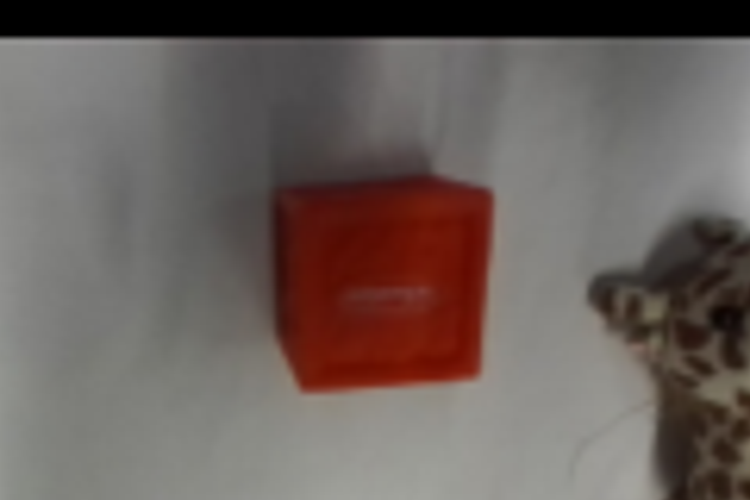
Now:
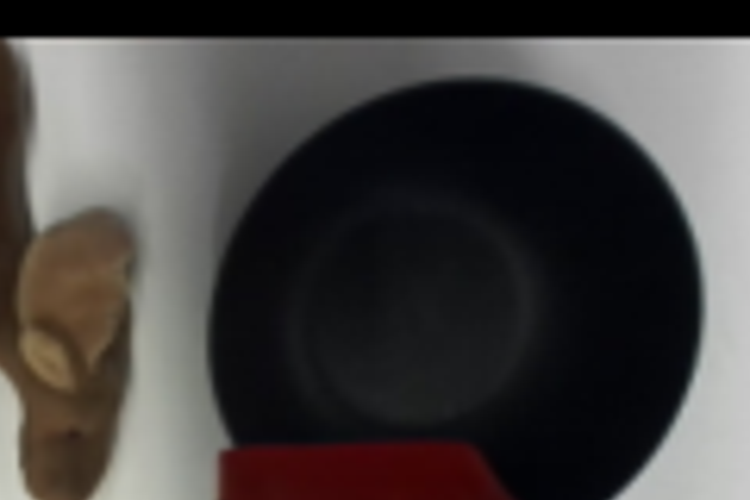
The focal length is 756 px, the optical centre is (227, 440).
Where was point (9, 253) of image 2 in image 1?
out of view
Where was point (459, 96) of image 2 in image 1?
out of view
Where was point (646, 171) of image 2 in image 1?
out of view
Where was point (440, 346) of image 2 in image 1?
out of view
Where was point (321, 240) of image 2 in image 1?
out of view
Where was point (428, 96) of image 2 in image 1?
out of view
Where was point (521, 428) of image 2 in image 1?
out of view
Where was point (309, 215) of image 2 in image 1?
out of view
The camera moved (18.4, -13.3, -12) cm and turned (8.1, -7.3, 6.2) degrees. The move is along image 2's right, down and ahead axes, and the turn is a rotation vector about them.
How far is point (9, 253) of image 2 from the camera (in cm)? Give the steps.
In image 1: out of view, so can't triangulate
Depth by eye ≈ 31.1 cm
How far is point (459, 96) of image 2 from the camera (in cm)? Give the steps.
In image 1: out of view, so can't triangulate
Depth by eye ≈ 26.0 cm
